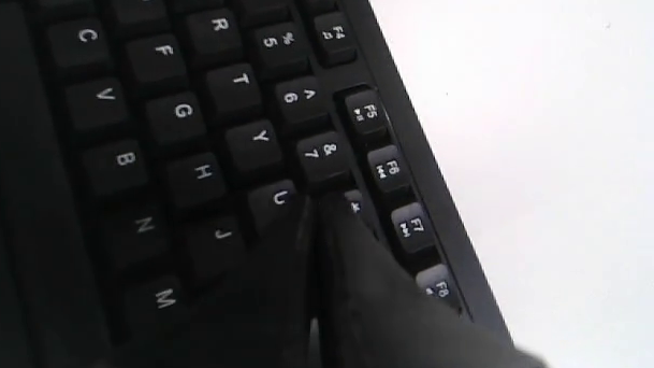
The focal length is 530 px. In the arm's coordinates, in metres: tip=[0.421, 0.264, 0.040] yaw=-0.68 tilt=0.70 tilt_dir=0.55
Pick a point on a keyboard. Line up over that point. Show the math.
Keyboard: at (183, 69)
Going straight down, the gripper lands at: (281, 262)
Error right in the image ≈ -0.032 m
Error up in the image ≈ 0.055 m
Image right, in the arm's axes = (cos(yaw), sin(yaw)) = (cos(-0.68), sin(-0.68)) = (0.778, -0.629)
Image up, in the arm's axes = (-sin(yaw), cos(yaw)) = (0.629, 0.778)
Move = error right × image right + error up × image up = -0.032 × (0.778, -0.629) + 0.055 × (0.629, 0.778) = (0.010, 0.063) m
Goal = tip + move = (0.421, 0.264) + (0.010, 0.063) = (0.431, 0.327) m
Length of the move = √(0.010² + 0.063²) = 0.064 m
Lined up before the move (within 0.02 m)? 0.064 ≥ 0.02, so no
